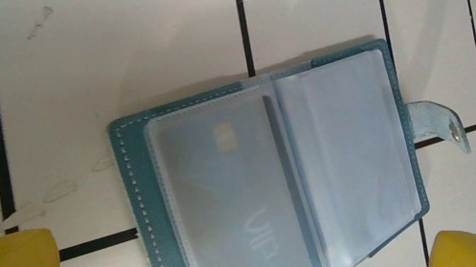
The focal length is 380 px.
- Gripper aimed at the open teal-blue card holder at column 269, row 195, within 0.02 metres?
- No
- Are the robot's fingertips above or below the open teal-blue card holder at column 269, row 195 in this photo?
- Below
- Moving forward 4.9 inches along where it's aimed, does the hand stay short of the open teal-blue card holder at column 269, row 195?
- No
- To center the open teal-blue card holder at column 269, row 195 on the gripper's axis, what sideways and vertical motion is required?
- Right: 0.011 metres, down: 0.029 metres
